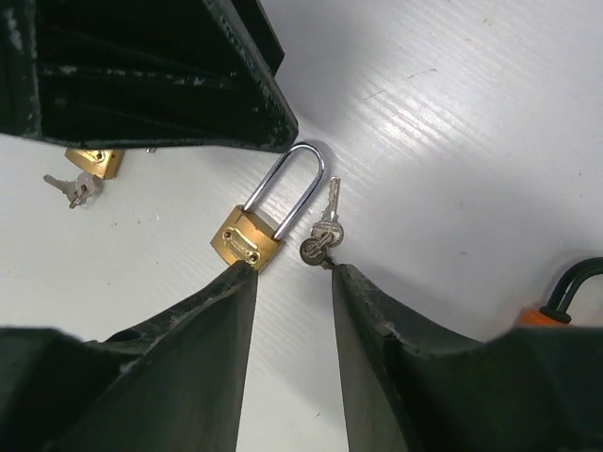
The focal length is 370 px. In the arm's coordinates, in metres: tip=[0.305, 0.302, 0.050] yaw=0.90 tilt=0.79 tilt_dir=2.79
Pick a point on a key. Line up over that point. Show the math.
Key: pixel (330, 225)
Spot straight below the gripper: (315, 252)
Gap right in the image ~ 0.007 m
Gap up in the image ~ 0.013 m
Image right, in the arm's axes = (cos(yaw), sin(yaw)) = (cos(0.90), sin(0.90)) = (0.622, 0.783)
Image up, in the arm's axes = (-sin(yaw), cos(yaw)) = (-0.783, 0.622)
Move = gap right * image right + gap up * image up = 0.007 * (0.622, 0.783) + 0.013 * (-0.783, 0.622) = (-0.006, 0.014) m
Target = tip + move = (0.305, 0.302) + (-0.006, 0.014) = (0.299, 0.316) m
Length of the move = sqrt((-0.006)**2 + 0.014**2) = 0.015 m
Lined up before the move (within 0.02 m)? 0.015 < 0.02, so yes
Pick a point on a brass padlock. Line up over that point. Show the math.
Brass padlock: pixel (246, 239)
Spot straight below the gripper: (315, 252)
Gap right in the image ~ -0.033 m
Gap up in the image ~ 0.006 m
Image right, in the arm's axes = (cos(yaw), sin(yaw)) = (cos(0.90), sin(0.90)) = (0.622, 0.783)
Image up, in the arm's axes = (-sin(yaw), cos(yaw)) = (-0.783, 0.622)
Move = gap right * image right + gap up * image up = -0.033 * (0.622, 0.783) + 0.006 * (-0.783, 0.622) = (-0.025, -0.022) m
Target = tip + move = (0.305, 0.302) + (-0.025, -0.022) = (0.280, 0.280) m
Length of the move = sqrt((-0.025)**2 + (-0.022)**2) = 0.033 m
Lined up before the move (within 0.02 m)? 0.033 >= 0.02, so no
